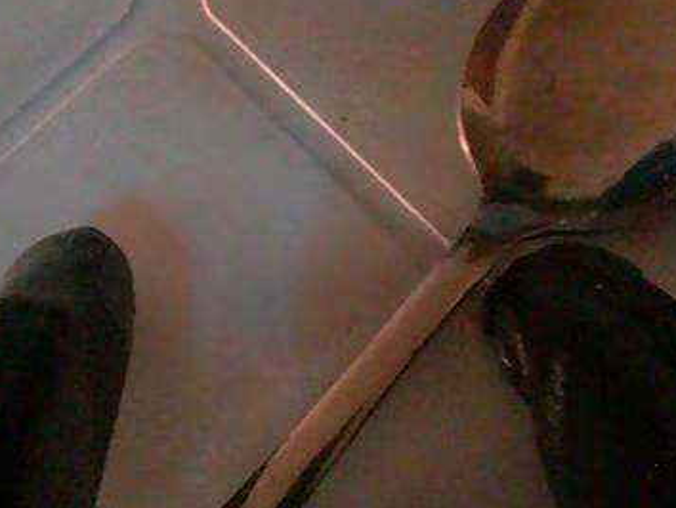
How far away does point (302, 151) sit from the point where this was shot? About 4.5 in.
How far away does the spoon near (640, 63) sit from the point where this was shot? About 4.1 in.
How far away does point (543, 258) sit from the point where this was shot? About 3.8 in.
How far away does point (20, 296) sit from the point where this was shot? About 3.0 in.
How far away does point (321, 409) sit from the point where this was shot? About 3.9 in.
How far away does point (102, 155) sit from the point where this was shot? About 4.5 in.
